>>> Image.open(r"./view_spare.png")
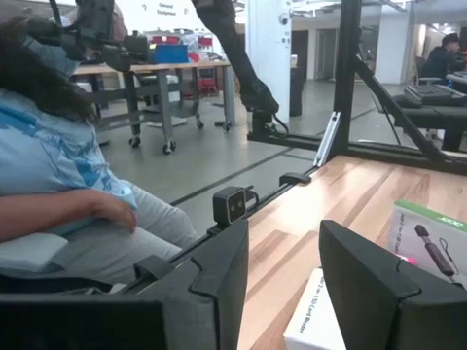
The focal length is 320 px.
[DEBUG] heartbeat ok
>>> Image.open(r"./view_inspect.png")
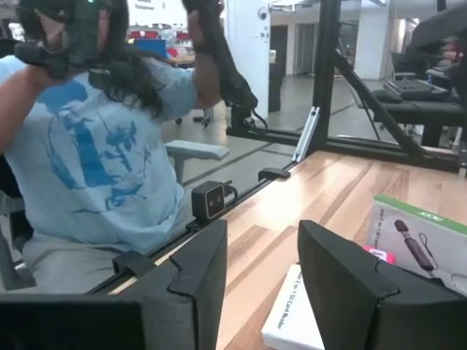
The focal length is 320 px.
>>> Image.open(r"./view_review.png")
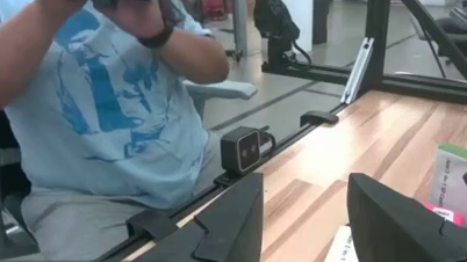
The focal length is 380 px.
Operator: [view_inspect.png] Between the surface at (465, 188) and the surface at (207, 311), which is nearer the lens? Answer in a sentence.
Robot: The surface at (207, 311) is closest.
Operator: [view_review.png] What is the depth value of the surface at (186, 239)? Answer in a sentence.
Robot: It's roughly 6.8 centimetres from the lens.
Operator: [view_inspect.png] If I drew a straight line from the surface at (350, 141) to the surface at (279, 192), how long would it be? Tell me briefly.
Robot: Around 32.9 centimetres, point to point.
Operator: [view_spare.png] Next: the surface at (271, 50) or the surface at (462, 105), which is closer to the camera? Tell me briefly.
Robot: The surface at (462, 105), it seems.
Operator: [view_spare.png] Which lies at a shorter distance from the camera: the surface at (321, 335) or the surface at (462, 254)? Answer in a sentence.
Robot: The surface at (321, 335) sits closer.
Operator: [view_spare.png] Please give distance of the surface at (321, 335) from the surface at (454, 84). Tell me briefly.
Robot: Looks like 137.4 centimetres.
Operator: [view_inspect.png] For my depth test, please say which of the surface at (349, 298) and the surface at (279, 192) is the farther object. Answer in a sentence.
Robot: The surface at (279, 192) lies farther out.
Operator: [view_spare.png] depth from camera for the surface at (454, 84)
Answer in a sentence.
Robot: Its depth is about 122.4 centimetres.
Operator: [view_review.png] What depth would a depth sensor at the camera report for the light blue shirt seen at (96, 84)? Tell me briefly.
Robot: About 57.3 centimetres.
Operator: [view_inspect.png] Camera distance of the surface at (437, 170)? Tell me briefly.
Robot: Roughly 65.8 centimetres.
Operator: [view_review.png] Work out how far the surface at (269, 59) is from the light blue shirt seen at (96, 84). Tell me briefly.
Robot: Approximately 46.8 centimetres.
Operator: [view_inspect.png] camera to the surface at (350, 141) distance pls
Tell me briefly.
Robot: About 79.5 centimetres.
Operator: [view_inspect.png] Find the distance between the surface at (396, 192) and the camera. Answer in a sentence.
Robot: It's 56.2 centimetres away.
